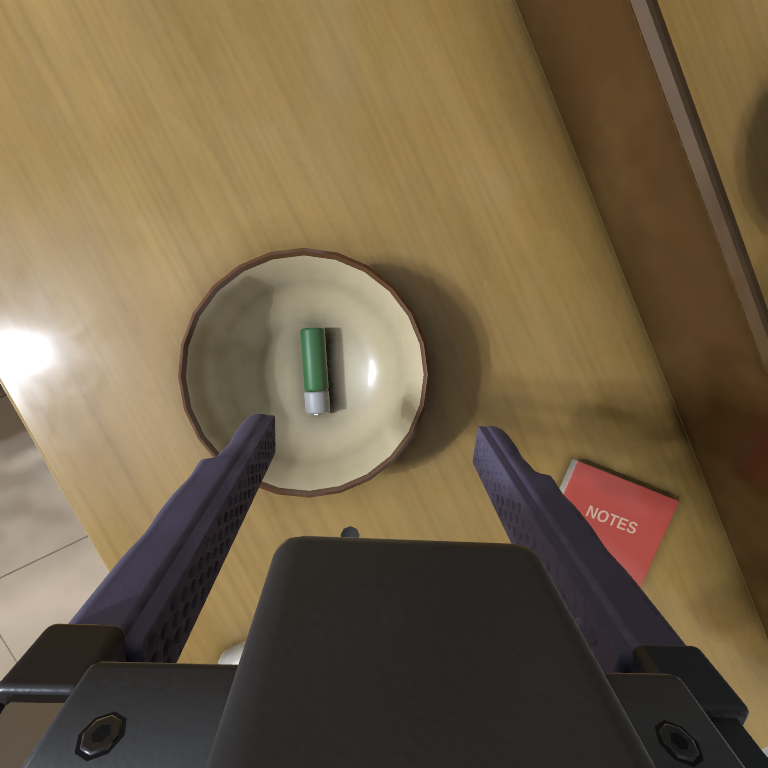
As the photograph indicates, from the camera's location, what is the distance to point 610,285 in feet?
0.85

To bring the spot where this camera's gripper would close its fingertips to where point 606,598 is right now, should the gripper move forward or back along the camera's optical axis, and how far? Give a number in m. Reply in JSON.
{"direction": "back", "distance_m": 0.084}

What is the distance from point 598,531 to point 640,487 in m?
0.04

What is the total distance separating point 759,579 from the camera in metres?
0.26

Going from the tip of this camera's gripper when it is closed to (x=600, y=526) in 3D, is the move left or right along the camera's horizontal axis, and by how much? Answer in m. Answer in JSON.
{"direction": "right", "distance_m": 0.142}

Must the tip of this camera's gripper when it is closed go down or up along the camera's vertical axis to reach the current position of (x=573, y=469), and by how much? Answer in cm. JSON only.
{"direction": "down", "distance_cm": 3.2}

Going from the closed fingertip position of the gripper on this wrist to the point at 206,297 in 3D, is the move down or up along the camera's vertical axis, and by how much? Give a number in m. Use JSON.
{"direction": "up", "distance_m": 0.065}

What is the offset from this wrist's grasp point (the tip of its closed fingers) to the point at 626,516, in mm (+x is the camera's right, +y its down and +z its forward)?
(159, 63, 97)

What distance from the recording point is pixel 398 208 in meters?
0.25

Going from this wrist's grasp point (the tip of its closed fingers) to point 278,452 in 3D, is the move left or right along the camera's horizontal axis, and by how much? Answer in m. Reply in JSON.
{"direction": "left", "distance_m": 0.057}

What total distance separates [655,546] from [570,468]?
77mm

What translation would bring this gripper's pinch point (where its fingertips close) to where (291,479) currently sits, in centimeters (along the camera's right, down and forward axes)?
(-4.7, 2.9, 5.4)

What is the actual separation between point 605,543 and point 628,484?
41 millimetres

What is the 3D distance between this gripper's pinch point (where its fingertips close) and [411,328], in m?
0.07

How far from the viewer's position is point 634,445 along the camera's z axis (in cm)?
26.8

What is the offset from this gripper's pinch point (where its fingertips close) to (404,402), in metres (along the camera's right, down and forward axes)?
(0.015, -0.012, 0.062)

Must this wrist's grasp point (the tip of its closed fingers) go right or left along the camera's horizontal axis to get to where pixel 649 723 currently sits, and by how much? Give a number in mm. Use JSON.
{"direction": "right", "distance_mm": 36}

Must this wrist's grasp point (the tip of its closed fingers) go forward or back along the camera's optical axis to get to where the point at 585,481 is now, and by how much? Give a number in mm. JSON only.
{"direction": "forward", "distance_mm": 94}

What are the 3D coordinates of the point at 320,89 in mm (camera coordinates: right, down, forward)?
(-37, -171, 238)

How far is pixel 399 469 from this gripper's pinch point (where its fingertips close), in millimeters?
99
